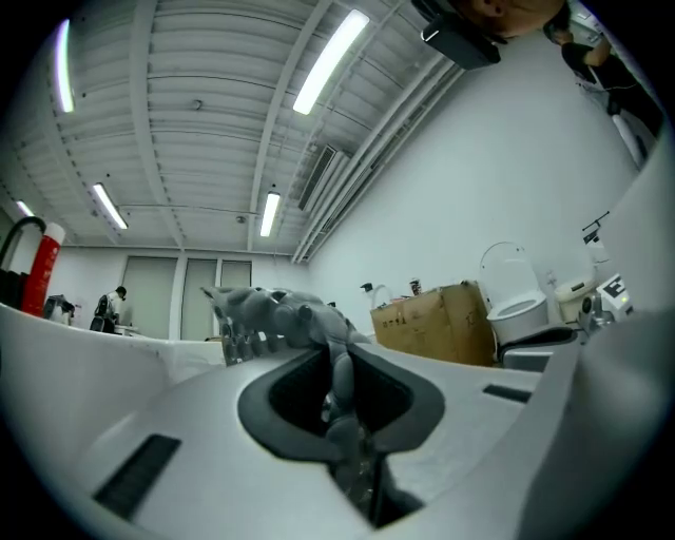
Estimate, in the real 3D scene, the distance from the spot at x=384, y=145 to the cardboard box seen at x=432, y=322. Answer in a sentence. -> distance from the spot at x=384, y=145 to the cardboard box seen at x=432, y=322 is roughly 2.30 meters
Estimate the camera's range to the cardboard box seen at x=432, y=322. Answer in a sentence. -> From the lens, the cardboard box seen at x=432, y=322 is about 0.69 meters away.
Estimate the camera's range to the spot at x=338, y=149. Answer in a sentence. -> The camera sees the spot at x=338, y=149 at a depth of 2.07 meters.
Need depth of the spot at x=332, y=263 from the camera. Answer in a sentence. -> The distance from the camera to the spot at x=332, y=263 is 3.33 meters.
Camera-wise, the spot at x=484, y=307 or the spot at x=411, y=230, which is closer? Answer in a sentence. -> Between the spot at x=484, y=307 and the spot at x=411, y=230, the one that comes first in depth is the spot at x=484, y=307.
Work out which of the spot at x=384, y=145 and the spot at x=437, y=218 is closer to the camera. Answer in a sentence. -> Between the spot at x=437, y=218 and the spot at x=384, y=145, the nearer to the camera turns out to be the spot at x=437, y=218.
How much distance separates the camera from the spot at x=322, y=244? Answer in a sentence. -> The image puts the spot at x=322, y=244 at a depth of 3.82 meters.
